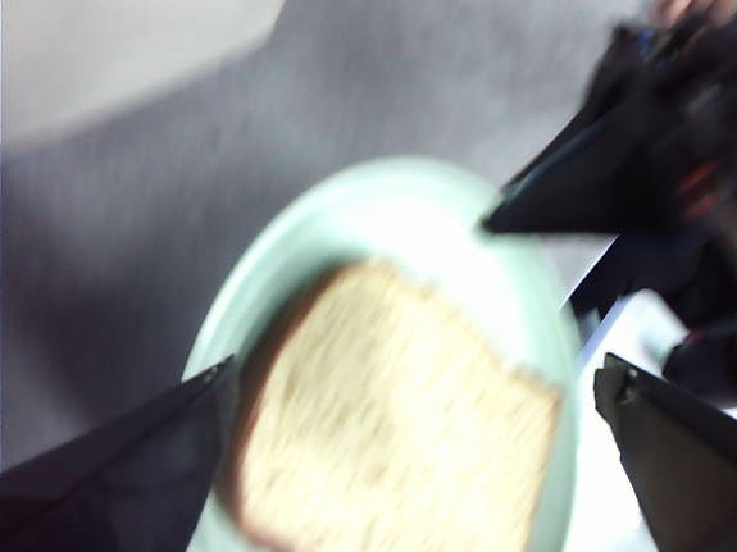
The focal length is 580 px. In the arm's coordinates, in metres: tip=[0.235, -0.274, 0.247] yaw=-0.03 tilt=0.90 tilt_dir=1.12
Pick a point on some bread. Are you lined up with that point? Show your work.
Bread: pixel (396, 448)
Going straight down, the gripper lands at: (353, 426)
Error right in the image: about 0.013 m
Error up in the image: about -0.005 m
Image right, in the arm's axes = (cos(yaw), sin(yaw)) = (cos(-0.03), sin(-0.03)) = (1.000, -0.030)
Image up, in the arm's axes = (-sin(yaw), cos(yaw)) = (0.030, 1.000)
Move = error right * image right + error up * image up = 0.013 * (1.000, -0.030) + (-0.005) * (0.030, 1.000) = (0.013, -0.005) m
New position = tip + move = (0.235, -0.274) + (0.013, -0.005) = (0.248, -0.279) m
Distance to move = sqrt(0.013^2 + (-0.005)^2) = 0.014 m
Lined up (within 0.02 m)? 0.014 < 0.02, so yes
